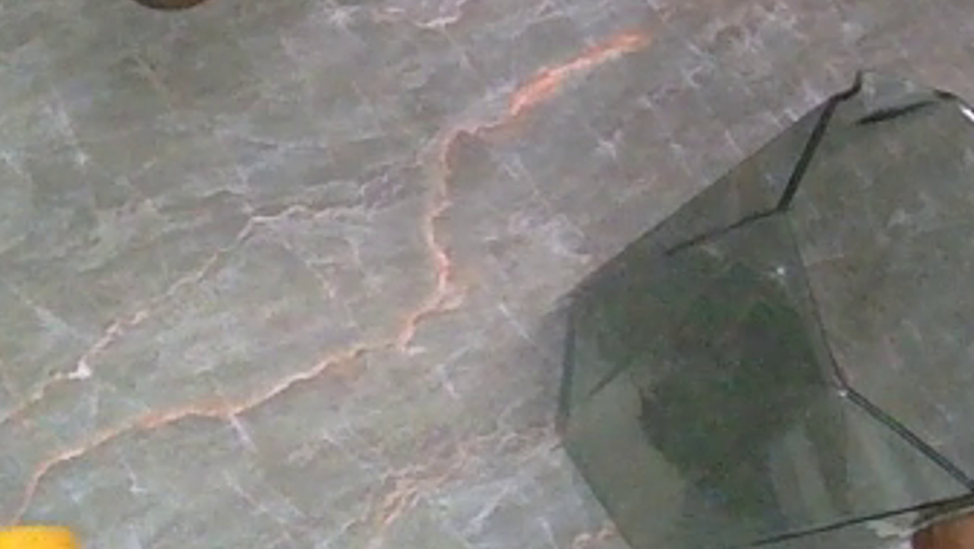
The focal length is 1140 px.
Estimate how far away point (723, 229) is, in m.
0.22
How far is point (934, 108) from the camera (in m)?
0.23
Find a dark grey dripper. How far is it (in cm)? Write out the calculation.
Position in the image: (851, 336)
Edge pixels: (766, 142), (889, 521)
Size in the image = √((889 - 766)² + (521 - 142)²) = 398 px
True size ≈ 7.4 cm
Depth = focal length · true size / size in the image = 1140 · 7.4 / 398 = 21.2 cm
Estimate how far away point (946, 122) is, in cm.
23.1
